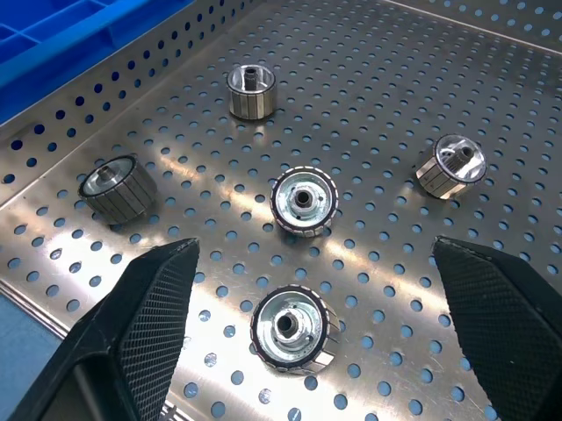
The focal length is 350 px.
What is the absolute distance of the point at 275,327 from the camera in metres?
0.165

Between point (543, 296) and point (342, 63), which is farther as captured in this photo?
point (342, 63)

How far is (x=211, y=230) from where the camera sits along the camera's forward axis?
0.223m

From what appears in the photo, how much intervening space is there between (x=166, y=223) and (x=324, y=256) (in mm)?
103

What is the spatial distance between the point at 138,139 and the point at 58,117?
5.2 cm

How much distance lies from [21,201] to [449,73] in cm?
36.1

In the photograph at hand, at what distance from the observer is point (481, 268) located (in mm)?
80

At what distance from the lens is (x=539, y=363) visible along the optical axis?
0.062 m

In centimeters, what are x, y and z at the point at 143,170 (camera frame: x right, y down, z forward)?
(-8.1, -2.5, 21.3)

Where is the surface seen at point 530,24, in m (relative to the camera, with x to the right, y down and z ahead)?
(0.246, -0.181, 0.333)

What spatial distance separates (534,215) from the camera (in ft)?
0.781

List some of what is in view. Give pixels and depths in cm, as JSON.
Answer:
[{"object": "roller", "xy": [290, 329], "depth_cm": 16.0}]

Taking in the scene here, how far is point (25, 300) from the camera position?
189mm

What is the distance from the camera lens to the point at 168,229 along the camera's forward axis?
22.2 cm

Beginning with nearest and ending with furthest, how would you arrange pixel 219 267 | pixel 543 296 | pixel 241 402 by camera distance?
pixel 543 296 → pixel 241 402 → pixel 219 267

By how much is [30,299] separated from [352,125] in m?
0.245

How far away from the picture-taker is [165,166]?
0.816ft

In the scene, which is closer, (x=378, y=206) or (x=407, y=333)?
(x=407, y=333)
